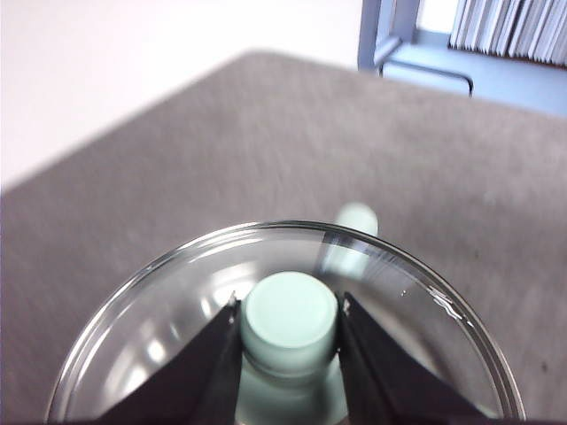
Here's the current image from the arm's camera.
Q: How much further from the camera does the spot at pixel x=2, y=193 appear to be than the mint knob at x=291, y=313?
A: The extra depth of the spot at pixel x=2, y=193 over the mint knob at x=291, y=313 is 0.382m.
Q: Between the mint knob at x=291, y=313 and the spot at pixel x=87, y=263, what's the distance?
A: The distance separating the mint knob at x=291, y=313 and the spot at pixel x=87, y=263 is roughly 0.365m.
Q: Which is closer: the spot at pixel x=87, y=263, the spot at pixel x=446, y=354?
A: Measured from the camera, the closer of the spot at pixel x=87, y=263 and the spot at pixel x=446, y=354 is the spot at pixel x=446, y=354.
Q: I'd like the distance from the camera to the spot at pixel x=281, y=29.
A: The distance from the camera to the spot at pixel x=281, y=29 is 0.923m.
